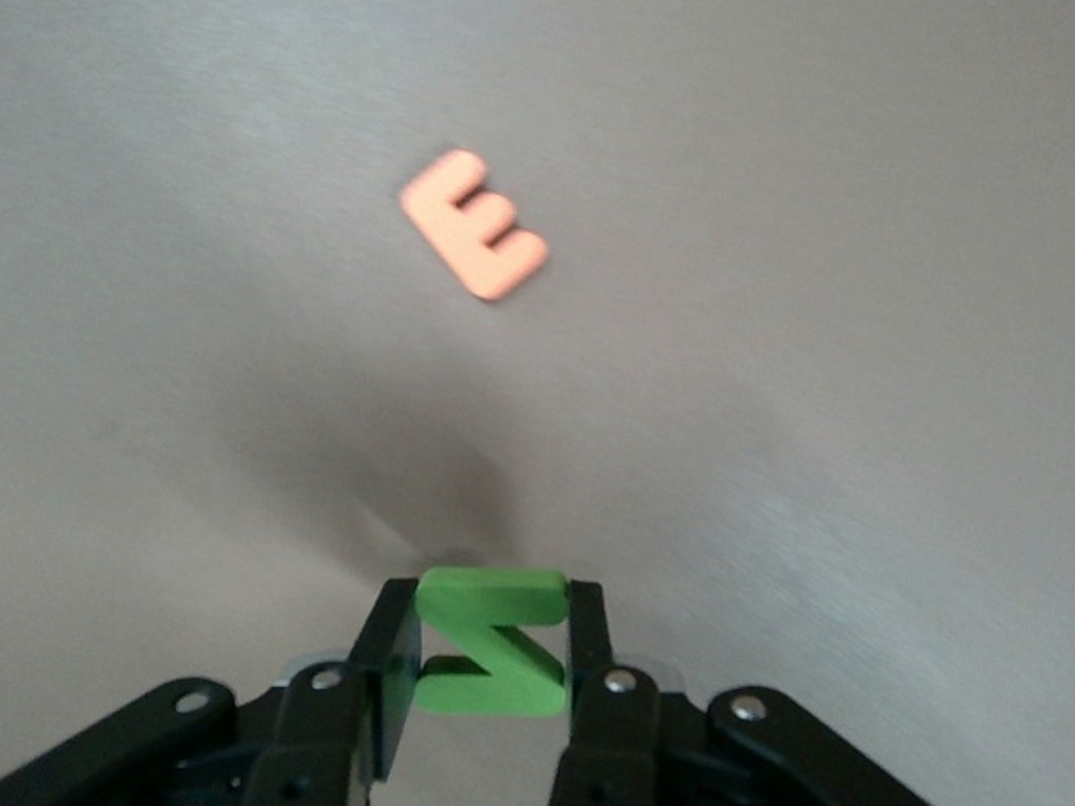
Would you say the orange letter is wider than 4.8 cm? Write 1 for yes and 0 for no.
Answer:
0
Along the viewing direction, how far away is the orange letter?
Answer:
17.2 cm.
From end to end, how long is the orange letter?
Answer:
3.4 cm, roughly.
